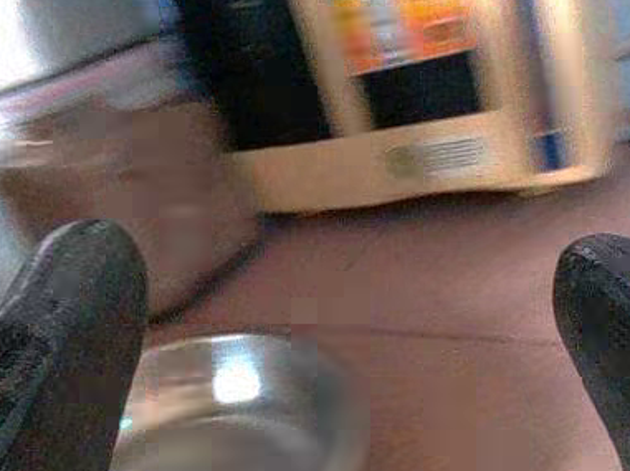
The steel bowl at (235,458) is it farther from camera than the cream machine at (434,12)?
No.
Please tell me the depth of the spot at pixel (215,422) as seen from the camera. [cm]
27.6 cm.
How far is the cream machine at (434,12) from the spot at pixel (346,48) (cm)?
5.1 cm.
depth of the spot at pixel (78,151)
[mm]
340 mm.
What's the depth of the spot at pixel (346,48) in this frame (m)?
0.348 m.
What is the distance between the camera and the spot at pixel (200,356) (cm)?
28.3 cm.
